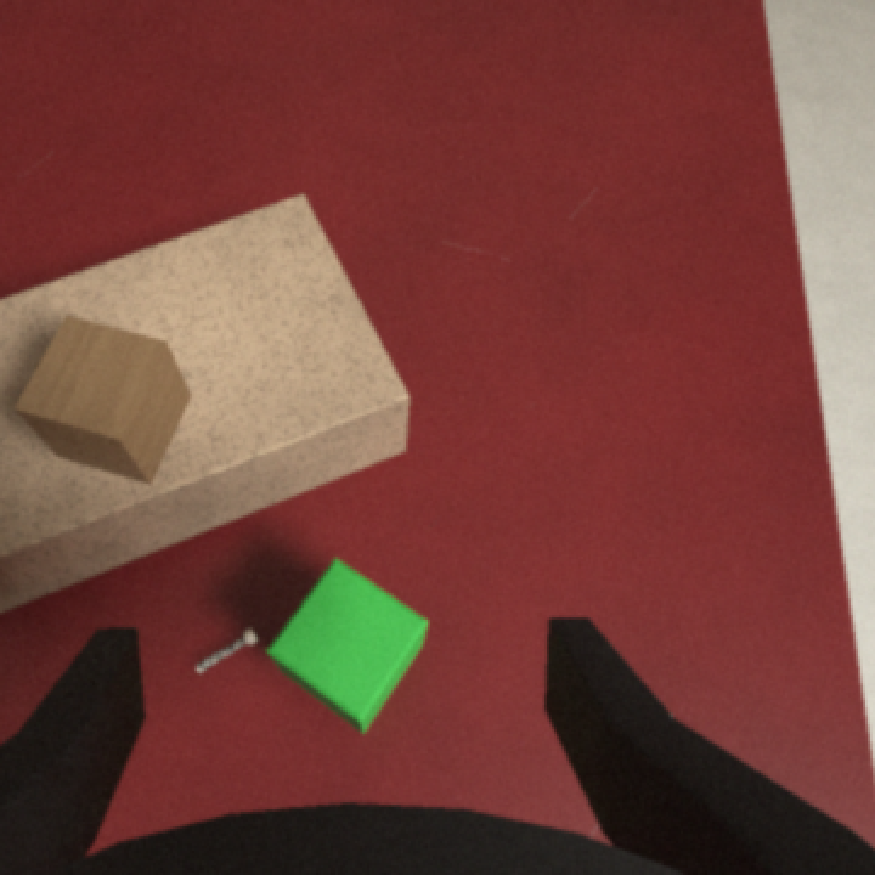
Question: Fingertips to the box seen at (229, 450), what's the distance, in mm? Reply in plain English.
Answer: Straight-line range from the fingertips to the box seen at (229, 450): 115 millimeters.

Question: Relative to the gripper's current aim, how far over and up or down is the cube seen at (105, 399), in mm? Use a full sentence.
Answer: Depth aside, aligning with the cube seen at (105, 399) needs a move of 63 millimeters left and 31 millimeters up.

Question: How long is a straight line from the fingertips to the bolt seen at (224, 652), in mm? Reply in plain English.
Answer: Straight-line range from the fingertips to the bolt seen at (224, 652): 125 millimeters.

Question: Should you shift left or right to be lined up with the spot at (125, 591)? Use a full sentence.
Answer: Relative to my fingers, the spot at (125, 591) is on my left.

Question: Right or left: which way to slide the gripper toward the spot at (195, 538)? Use a full sentence.
Answer: To center on the spot at (195, 538), the arm must translate left.

